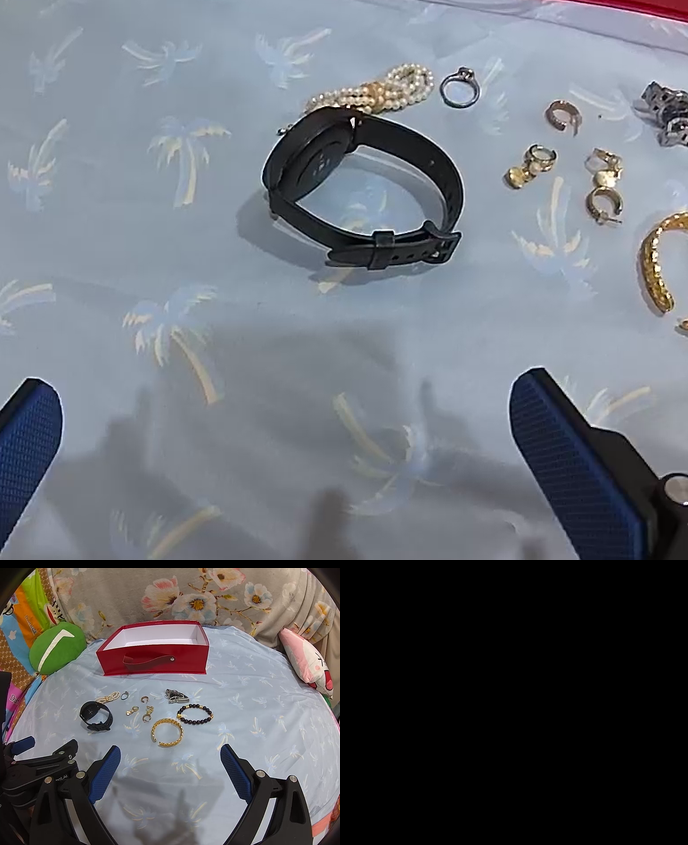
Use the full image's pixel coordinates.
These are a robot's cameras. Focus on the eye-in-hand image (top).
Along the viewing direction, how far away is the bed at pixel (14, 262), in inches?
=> roughly 9.2 inches
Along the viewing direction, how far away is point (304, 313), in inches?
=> roughly 8.7 inches
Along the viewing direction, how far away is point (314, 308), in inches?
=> roughly 8.8 inches
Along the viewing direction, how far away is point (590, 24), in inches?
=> roughly 11.7 inches
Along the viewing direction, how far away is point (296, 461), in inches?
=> roughly 7.7 inches
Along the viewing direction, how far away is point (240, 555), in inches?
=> roughly 7.2 inches
